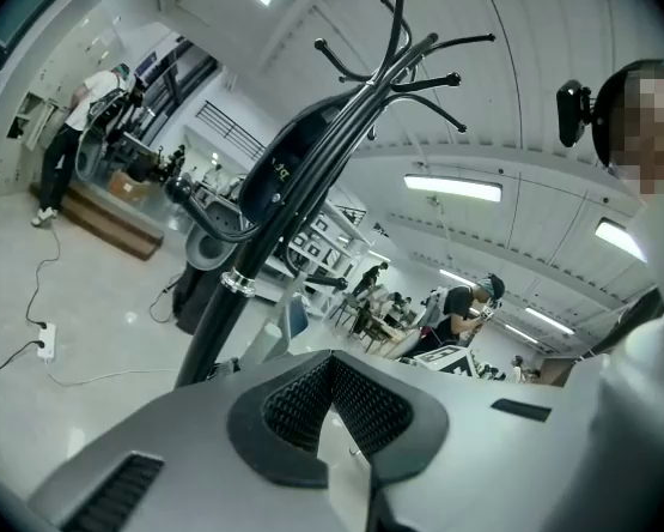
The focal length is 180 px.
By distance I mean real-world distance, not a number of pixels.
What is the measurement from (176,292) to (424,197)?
133.36 inches

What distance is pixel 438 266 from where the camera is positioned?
13.293 ft

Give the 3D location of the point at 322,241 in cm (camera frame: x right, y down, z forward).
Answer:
(-16.2, -41.5, 301.8)

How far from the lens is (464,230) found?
274.4cm

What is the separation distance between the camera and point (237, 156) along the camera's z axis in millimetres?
5835

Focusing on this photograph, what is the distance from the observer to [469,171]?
1662 mm

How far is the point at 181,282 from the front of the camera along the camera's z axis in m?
1.198

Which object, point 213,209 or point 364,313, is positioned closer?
point 213,209

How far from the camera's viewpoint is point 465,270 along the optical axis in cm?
374.4

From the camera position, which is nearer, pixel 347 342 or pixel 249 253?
pixel 249 253

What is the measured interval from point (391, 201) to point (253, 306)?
315.4 cm

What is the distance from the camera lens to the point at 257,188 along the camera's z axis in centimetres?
21.2

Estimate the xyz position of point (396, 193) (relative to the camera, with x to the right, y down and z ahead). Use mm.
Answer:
(1182, -1318, 3045)

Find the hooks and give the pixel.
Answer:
(414,54)

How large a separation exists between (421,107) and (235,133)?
23.420ft

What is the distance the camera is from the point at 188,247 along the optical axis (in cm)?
97.2

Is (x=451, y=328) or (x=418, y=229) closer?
(x=451, y=328)

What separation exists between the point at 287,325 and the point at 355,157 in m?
2.740
